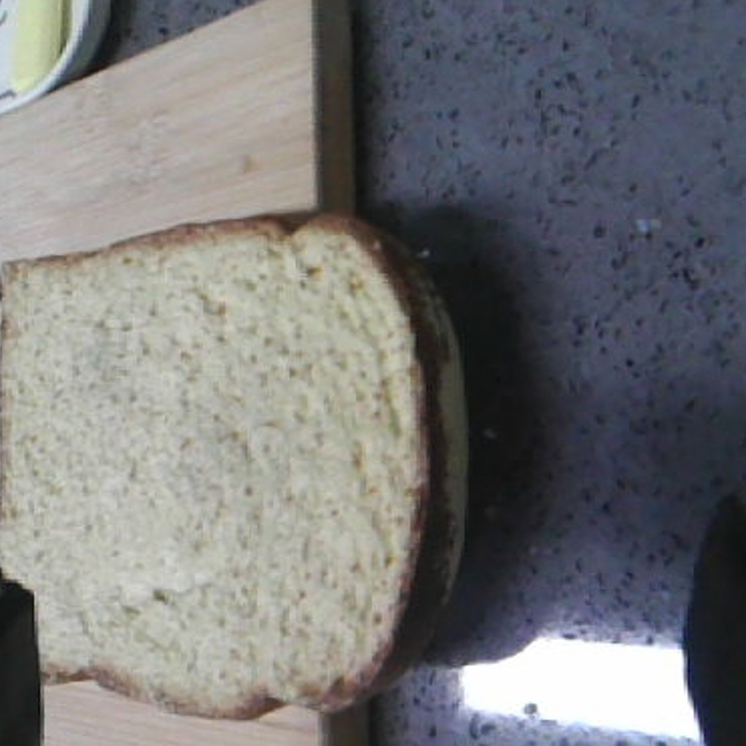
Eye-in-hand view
Q: Say whether the slice at pixel (234, 405) is less than 23 cm from the pincer tips. Write 1 for yes and 0 for no.
A: 1
